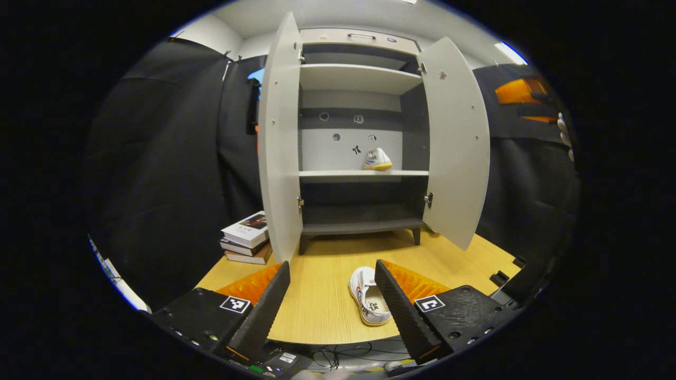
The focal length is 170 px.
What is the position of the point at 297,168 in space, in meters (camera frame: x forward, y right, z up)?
(0.486, -0.117, 0.078)

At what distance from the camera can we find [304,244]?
58.8cm

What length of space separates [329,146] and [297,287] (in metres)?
0.616

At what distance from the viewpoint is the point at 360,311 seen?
0.941ft

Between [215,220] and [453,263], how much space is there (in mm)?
1122

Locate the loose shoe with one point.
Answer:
[368,302]

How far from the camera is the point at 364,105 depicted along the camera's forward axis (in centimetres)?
67.3

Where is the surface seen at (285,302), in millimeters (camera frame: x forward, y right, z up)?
(335, -134, -327)

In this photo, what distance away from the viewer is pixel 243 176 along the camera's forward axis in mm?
854

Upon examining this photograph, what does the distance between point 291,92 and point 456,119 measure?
18.41 inches

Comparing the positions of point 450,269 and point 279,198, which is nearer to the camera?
point 279,198

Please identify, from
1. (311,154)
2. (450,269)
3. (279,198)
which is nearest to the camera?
(279,198)

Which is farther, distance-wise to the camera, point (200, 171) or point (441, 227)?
point (200, 171)

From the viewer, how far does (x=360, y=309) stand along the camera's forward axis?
29.0 centimetres

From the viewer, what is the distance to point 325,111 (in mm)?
659

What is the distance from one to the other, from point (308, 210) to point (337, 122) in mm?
448

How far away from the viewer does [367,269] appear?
0.413 meters

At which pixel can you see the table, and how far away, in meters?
[322,311], 0.310 meters

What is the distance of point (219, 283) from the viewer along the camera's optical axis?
1.132 ft

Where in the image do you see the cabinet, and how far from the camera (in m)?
(359, 78), 0.523 m
